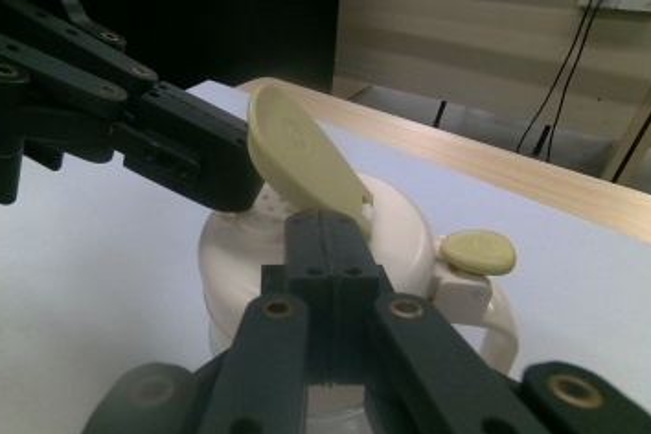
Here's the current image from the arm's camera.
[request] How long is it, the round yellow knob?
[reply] 2.2 cm
